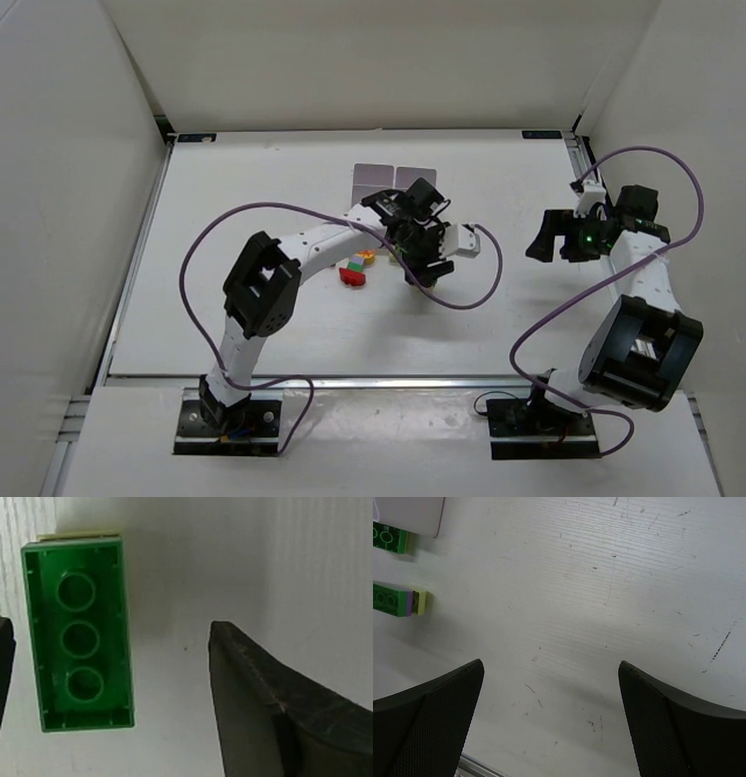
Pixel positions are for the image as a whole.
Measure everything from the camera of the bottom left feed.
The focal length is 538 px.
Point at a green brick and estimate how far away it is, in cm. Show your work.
Pixel: (79, 654)
Edges: (70, 538), (87, 730)
Size in pixels = sqrt((87 - 70)^2 + (730 - 538)^2) = 193 px
Real size ≈ 6.5 cm
Distance = focal length * real size / size in pixels = 538 * 6.5 / 193 = 18.1 cm
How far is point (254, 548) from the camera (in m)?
0.220
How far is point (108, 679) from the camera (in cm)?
18.2
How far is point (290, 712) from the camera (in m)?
0.083
